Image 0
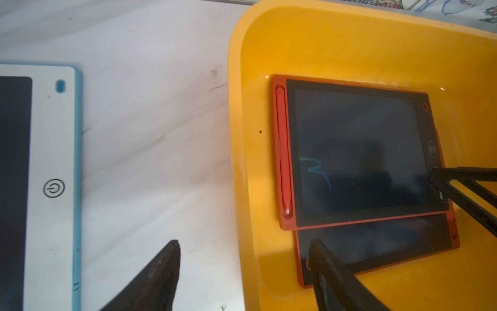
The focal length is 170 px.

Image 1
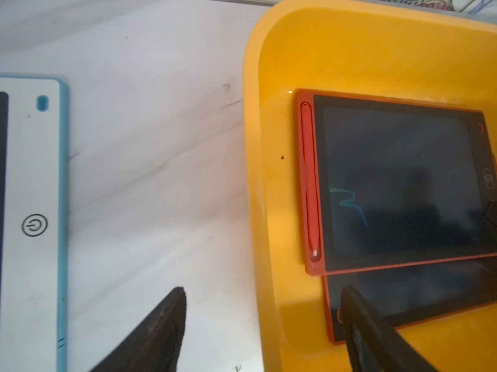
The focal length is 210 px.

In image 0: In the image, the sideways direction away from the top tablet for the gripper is left.
